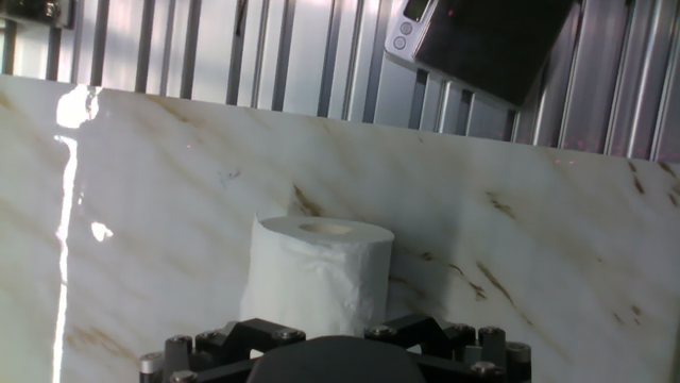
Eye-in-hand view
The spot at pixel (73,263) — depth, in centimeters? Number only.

43.2

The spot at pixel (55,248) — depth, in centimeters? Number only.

43.2

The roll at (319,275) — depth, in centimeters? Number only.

32.4

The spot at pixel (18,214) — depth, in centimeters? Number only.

43.1

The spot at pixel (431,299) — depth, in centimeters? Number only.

42.2

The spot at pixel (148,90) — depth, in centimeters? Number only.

41.9

